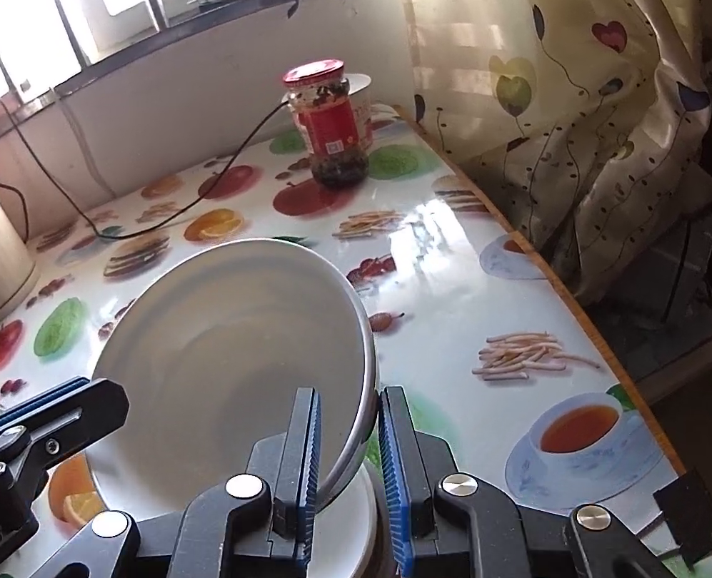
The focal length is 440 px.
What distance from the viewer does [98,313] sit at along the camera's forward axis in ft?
1.38

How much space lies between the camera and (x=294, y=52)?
0.59 meters

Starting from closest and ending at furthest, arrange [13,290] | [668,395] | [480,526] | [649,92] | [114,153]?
[480,526]
[649,92]
[13,290]
[668,395]
[114,153]

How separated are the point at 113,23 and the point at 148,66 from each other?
13.7 centimetres

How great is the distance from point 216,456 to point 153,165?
632 mm

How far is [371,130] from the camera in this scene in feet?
1.94

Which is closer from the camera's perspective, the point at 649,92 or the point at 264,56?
the point at 649,92

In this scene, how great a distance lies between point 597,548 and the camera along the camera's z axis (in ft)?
0.19

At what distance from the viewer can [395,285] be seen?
0.35 meters

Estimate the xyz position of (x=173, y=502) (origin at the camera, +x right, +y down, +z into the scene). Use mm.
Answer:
(-63, 75, 130)

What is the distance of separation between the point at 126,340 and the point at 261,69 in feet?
1.85

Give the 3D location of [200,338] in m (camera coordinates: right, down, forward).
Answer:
(-0.062, 0.020, 0.167)

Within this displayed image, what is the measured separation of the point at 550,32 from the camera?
1.469 ft

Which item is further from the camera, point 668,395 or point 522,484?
point 668,395

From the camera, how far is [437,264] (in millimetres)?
355

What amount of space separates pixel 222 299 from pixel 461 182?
0.34 metres

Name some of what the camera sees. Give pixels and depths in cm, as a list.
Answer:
- bowl (229, 352): 16.4 cm

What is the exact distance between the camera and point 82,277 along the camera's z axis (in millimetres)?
490
